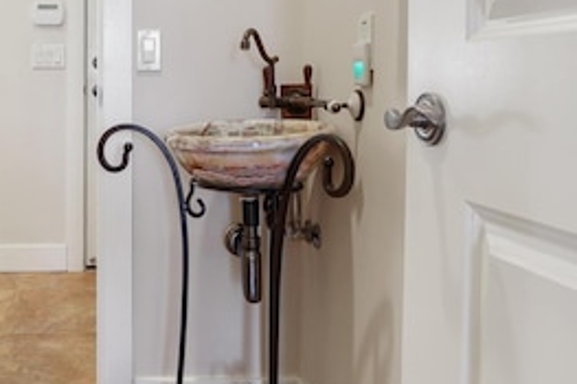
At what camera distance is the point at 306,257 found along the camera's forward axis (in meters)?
1.71

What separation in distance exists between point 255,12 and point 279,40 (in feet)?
0.35

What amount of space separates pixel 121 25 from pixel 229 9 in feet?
1.00

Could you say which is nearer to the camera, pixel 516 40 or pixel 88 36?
pixel 516 40

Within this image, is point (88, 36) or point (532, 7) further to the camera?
point (88, 36)

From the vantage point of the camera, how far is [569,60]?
1.86 ft

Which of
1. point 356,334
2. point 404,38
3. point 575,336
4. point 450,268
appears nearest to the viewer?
point 575,336

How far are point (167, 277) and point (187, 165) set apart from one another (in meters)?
0.47

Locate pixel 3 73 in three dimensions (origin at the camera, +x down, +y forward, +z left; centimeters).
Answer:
(-57, 254, 140)

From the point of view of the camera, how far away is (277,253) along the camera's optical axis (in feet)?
4.48

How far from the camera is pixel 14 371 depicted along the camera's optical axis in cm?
185

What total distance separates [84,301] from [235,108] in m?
1.35

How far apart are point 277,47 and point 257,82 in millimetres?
115

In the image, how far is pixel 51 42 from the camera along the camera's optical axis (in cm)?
259

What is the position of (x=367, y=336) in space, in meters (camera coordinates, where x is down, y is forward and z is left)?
(0.29, 1.37, -0.14)

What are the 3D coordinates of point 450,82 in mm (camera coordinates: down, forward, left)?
(-136, 733, -180)

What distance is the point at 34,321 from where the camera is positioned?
7.33 feet

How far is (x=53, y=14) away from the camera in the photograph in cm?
254

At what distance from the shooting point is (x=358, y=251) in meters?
1.41

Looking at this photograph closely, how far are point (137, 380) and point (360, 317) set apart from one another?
2.20ft

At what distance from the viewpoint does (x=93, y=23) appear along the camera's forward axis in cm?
265

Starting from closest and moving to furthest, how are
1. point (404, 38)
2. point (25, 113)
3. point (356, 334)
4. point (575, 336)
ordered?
point (575, 336)
point (404, 38)
point (356, 334)
point (25, 113)

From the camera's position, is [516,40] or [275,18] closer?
[516,40]
